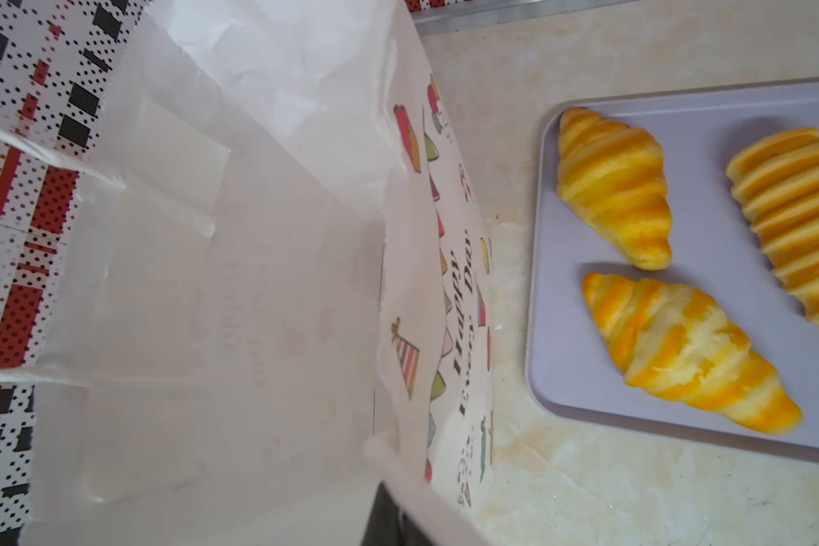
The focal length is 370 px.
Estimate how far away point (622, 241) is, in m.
0.30
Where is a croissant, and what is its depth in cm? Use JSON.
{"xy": [680, 354], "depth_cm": 25.3}
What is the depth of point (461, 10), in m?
0.45
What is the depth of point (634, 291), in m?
0.28
